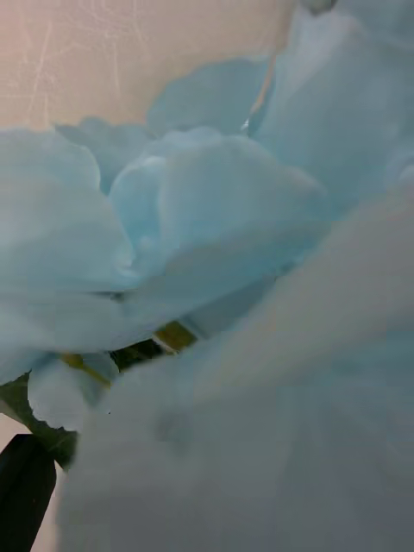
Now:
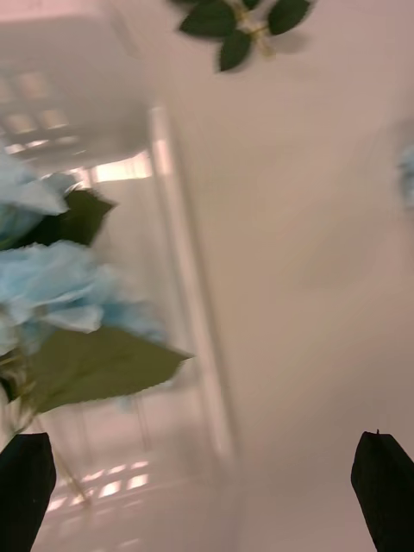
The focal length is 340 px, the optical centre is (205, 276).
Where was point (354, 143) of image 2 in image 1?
out of view
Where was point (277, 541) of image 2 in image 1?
out of view
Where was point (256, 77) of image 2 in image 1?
out of view
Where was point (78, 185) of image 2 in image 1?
out of view
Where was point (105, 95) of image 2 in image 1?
out of view
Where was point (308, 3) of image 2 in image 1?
out of view
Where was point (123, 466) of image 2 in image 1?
out of view
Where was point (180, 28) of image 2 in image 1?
out of view
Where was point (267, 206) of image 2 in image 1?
out of view
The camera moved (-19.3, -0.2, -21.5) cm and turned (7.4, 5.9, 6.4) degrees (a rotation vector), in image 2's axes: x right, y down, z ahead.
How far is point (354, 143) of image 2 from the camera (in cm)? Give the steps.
In image 1: out of view, so can't triangulate
Depth ~ 33.2 cm
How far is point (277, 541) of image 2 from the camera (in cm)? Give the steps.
In image 1: out of view, so can't triangulate
Depth ~ 31.3 cm
